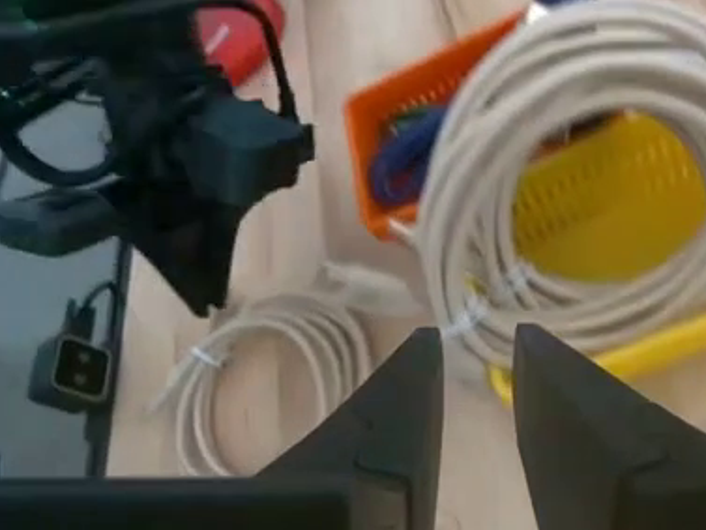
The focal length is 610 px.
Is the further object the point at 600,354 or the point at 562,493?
the point at 600,354

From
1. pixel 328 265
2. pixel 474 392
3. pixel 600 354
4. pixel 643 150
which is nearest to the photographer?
pixel 600 354

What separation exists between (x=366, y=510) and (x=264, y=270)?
0.438 m

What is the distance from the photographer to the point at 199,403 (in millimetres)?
431

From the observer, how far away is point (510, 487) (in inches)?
11.99

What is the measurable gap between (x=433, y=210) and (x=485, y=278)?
43mm

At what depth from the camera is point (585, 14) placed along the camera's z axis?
0.217 m

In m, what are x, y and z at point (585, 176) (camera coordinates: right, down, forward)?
(0.124, -0.047, 0.311)

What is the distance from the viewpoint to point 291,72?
576 mm

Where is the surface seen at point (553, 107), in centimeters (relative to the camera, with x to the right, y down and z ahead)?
(7.6, -6.0, 22.1)

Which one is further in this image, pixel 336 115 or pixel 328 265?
pixel 336 115

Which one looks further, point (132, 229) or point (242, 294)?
point (242, 294)

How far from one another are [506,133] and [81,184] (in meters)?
0.206

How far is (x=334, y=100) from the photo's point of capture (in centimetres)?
52.4

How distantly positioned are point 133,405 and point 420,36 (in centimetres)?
36.9

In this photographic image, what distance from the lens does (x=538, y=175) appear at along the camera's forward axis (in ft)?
1.000

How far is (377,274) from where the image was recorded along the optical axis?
41.2cm

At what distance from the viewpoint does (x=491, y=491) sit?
1.011 ft

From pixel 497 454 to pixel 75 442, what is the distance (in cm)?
31.8

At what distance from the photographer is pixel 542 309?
0.867 ft

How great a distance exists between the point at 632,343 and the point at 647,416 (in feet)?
0.636

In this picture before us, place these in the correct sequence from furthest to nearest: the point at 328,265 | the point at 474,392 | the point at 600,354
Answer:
the point at 328,265 → the point at 474,392 → the point at 600,354

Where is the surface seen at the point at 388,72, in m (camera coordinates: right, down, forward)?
(0.031, -0.162, 0.505)
